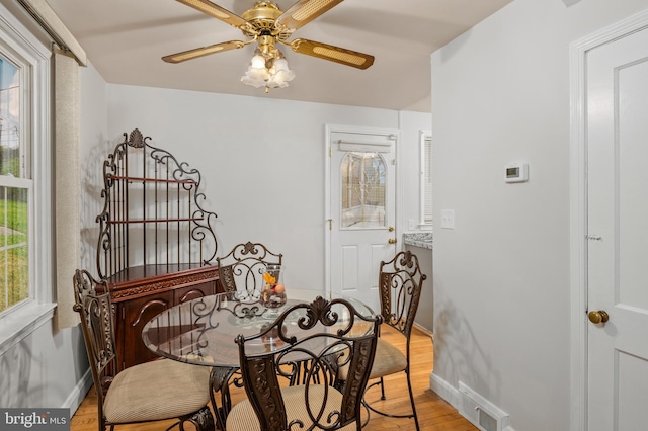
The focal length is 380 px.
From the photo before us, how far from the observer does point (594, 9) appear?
1.59 m

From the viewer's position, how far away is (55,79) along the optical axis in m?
2.17

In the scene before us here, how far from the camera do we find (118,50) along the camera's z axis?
8.52 feet

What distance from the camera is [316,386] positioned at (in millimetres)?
1679

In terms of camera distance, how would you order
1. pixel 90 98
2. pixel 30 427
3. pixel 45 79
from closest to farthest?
pixel 30 427 → pixel 45 79 → pixel 90 98

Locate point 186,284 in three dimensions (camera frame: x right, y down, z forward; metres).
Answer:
(-1.10, 0.56, 3.02)

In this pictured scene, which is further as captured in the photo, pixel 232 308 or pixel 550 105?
pixel 232 308

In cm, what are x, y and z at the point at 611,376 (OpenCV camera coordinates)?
(118, 67, 155)

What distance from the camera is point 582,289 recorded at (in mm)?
1651

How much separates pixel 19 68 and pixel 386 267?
3.46 metres

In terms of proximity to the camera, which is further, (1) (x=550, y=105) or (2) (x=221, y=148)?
(2) (x=221, y=148)

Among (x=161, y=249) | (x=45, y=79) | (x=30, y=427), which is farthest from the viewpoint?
(x=161, y=249)

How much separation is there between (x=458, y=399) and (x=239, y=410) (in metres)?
1.54

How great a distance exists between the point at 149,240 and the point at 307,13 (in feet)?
8.56

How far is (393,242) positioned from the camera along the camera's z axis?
424cm

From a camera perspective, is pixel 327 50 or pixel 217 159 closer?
pixel 327 50

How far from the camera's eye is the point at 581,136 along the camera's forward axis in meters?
1.64

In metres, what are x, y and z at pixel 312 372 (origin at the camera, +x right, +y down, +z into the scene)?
(-0.04, 0.55, 1.31)

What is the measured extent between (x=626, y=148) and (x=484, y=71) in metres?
0.95

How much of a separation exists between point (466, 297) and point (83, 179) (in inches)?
107

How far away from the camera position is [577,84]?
65.2 inches

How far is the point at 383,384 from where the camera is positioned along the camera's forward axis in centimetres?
259

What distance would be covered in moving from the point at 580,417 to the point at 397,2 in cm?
218
